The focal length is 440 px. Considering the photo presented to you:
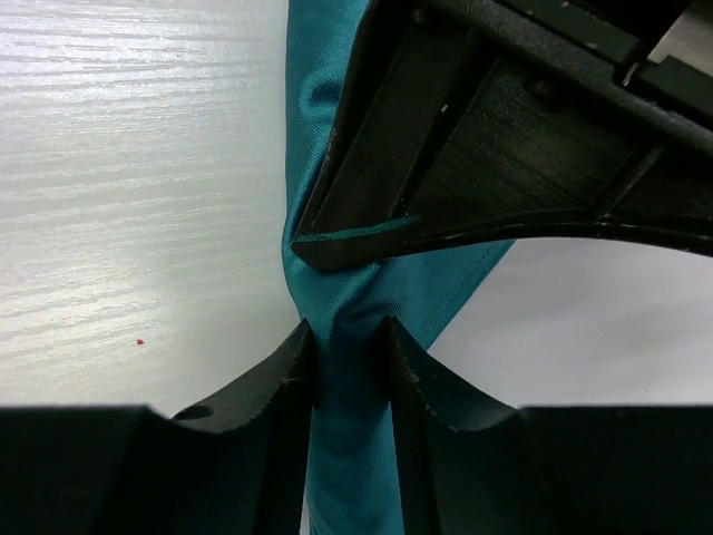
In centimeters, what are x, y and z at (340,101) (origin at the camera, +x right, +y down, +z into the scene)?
(-0.3, -4.1, 10.6)

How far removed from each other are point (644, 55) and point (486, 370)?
143 mm

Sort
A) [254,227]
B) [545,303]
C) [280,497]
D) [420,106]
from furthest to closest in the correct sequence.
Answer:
[545,303], [254,227], [420,106], [280,497]

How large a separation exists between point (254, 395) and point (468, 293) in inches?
4.42

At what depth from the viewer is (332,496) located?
0.151m

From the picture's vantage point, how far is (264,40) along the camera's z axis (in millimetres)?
143

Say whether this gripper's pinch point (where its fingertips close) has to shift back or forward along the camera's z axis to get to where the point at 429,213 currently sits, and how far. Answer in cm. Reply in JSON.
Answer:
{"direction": "back", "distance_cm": 4.1}

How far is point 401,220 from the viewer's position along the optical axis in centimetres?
11.3

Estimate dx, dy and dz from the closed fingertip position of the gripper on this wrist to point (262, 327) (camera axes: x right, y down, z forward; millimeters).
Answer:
(-31, 0, 6)

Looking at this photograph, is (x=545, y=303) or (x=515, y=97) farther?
(x=545, y=303)

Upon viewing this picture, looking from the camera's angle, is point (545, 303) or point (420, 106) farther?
point (545, 303)

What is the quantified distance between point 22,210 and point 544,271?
194 mm

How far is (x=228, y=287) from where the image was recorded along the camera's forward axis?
0.491 ft

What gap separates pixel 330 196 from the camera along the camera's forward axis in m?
0.123

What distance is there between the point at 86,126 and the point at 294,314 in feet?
0.291

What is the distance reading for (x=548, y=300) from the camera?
7.63 inches

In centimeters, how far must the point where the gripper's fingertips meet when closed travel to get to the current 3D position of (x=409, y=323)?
2.7

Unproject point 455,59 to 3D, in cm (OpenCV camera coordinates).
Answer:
(2.1, -4.4, 9.0)

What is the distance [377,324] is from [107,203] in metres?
0.093

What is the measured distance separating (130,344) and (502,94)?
0.433 feet

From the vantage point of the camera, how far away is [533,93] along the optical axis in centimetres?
8.5

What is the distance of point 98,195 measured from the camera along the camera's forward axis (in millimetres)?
134

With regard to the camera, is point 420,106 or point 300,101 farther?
point 300,101

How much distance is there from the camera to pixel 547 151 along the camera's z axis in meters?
0.087

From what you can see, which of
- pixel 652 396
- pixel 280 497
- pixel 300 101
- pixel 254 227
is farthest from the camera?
pixel 652 396

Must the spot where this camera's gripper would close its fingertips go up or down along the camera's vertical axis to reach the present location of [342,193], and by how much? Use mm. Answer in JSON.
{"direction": "up", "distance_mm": 41}

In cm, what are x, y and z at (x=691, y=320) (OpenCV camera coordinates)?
(17.6, 2.7, 22.6)
